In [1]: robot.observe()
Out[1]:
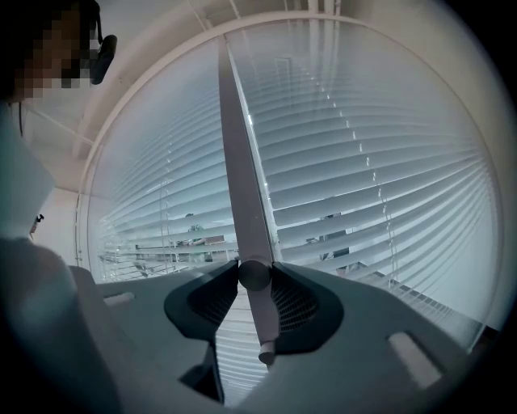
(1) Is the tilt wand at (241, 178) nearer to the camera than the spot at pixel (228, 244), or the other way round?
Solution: The tilt wand at (241, 178)
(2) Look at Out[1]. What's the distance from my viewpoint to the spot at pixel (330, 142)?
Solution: 14.6 cm
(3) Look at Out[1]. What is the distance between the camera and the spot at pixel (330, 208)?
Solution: 13.3 cm
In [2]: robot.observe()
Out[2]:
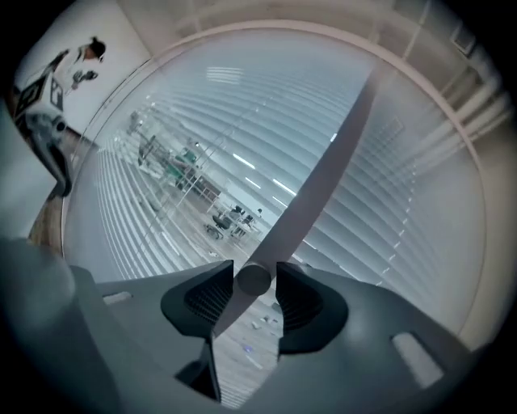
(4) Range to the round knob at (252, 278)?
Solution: 9.9 cm
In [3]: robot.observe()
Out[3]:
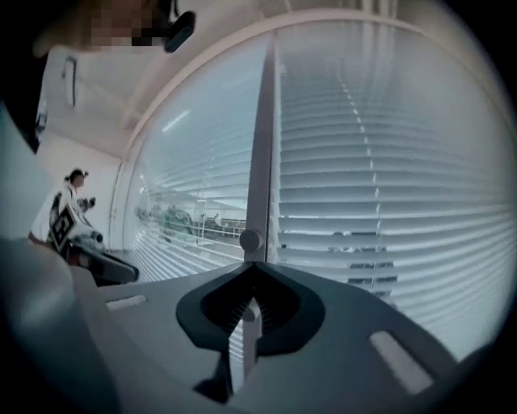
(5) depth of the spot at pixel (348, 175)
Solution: 16.0 cm
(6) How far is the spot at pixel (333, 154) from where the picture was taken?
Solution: 17.2 cm
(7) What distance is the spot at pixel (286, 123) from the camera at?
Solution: 21.1 cm
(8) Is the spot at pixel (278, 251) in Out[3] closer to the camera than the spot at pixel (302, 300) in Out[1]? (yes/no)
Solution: No
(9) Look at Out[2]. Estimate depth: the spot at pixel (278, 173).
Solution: 17.4 cm
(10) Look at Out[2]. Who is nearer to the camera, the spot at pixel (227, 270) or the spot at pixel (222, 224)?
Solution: The spot at pixel (227, 270)
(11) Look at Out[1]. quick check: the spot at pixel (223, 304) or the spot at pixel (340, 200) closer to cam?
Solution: The spot at pixel (223, 304)
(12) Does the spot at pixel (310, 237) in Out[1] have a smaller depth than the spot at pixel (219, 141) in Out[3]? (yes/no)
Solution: Yes
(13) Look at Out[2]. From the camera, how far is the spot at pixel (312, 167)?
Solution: 16.6 cm
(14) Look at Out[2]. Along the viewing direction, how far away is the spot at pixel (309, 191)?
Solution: 11.7 cm
